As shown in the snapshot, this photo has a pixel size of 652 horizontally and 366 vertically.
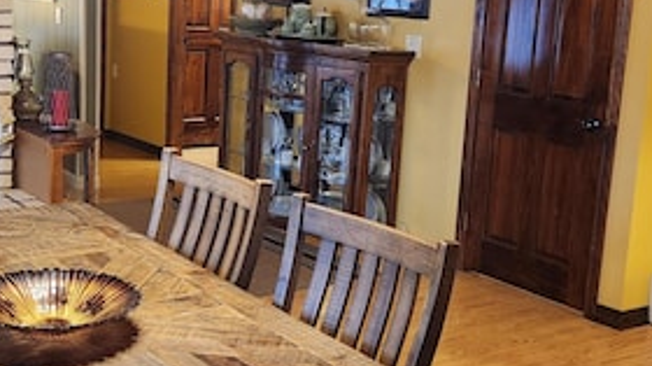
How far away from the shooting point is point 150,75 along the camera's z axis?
298 inches

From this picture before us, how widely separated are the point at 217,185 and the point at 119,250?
0.31 metres

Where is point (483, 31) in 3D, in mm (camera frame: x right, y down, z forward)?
(747, -725, 4938)

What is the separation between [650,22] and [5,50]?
2699 mm

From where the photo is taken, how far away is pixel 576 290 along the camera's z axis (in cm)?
469

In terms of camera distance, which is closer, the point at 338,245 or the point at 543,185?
the point at 338,245

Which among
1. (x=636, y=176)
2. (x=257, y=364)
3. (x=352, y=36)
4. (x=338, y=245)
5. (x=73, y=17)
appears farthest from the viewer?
(x=73, y=17)

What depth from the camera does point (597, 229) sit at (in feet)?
15.0

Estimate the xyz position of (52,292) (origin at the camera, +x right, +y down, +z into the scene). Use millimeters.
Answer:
(-578, 231, 2126)

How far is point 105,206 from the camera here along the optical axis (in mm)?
6040

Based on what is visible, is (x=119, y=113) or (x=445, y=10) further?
(x=119, y=113)

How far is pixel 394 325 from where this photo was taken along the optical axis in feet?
6.64

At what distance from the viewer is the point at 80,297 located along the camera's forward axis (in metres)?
2.11

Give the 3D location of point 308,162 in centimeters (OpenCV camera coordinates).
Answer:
(-10, -11, 538)

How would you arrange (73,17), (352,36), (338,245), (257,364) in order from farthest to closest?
(73,17)
(352,36)
(338,245)
(257,364)

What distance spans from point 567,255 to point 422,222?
0.91m

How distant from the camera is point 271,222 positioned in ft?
18.3

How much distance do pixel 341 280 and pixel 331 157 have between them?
3200mm

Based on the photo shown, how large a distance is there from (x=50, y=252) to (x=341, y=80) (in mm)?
2909

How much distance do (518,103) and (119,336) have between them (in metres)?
3.27

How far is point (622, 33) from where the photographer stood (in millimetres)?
4367

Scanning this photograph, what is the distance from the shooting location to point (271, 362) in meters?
1.83
